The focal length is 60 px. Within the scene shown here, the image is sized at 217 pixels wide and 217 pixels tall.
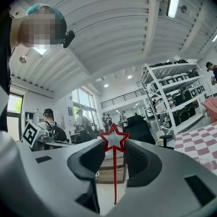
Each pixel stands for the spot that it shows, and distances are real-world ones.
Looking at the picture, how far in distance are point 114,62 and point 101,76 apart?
2.057ft

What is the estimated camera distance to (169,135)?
70.8 centimetres

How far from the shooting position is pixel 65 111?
9.863ft

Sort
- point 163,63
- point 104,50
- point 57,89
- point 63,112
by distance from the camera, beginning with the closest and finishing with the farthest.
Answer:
point 163,63 < point 104,50 < point 57,89 < point 63,112

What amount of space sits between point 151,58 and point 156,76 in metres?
0.922

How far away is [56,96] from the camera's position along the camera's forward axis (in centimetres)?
241.7

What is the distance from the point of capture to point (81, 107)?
4.830 meters

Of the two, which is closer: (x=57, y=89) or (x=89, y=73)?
(x=89, y=73)

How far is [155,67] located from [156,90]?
46.1 cm

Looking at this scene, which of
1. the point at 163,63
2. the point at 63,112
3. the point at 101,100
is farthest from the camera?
the point at 101,100

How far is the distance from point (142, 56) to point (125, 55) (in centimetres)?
56.3

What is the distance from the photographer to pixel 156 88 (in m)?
1.049

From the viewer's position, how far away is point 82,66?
155.8 cm

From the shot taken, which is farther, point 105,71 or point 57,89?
point 57,89

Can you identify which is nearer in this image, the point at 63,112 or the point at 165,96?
the point at 165,96

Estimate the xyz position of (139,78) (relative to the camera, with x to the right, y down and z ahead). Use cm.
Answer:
(324.7, -318.2, 588.2)

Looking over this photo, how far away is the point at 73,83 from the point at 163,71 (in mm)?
2785

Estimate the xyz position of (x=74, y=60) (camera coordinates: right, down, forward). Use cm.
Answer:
(-89.6, -120.7, 131.6)

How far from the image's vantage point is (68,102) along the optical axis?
130.19 inches

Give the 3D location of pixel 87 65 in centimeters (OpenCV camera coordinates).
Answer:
(-65.6, -132.1, 172.1)

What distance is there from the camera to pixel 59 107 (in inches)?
107.26

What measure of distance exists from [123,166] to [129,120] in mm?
1019

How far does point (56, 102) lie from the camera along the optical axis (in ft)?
8.634
